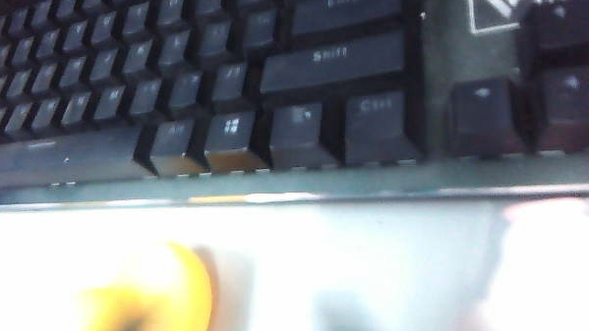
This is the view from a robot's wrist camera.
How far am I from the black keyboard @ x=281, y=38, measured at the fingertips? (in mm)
87
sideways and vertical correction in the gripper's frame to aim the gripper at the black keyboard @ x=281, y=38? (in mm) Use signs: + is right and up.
(8, 28)
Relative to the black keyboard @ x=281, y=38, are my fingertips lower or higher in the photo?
lower
